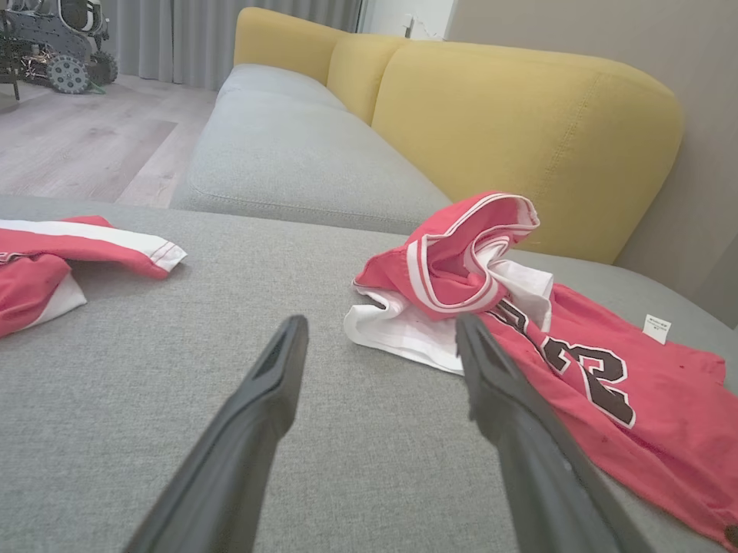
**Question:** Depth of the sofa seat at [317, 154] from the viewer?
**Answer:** 79.5 cm

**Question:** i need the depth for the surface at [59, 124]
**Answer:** 168.2 cm

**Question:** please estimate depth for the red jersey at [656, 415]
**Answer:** 26.3 cm

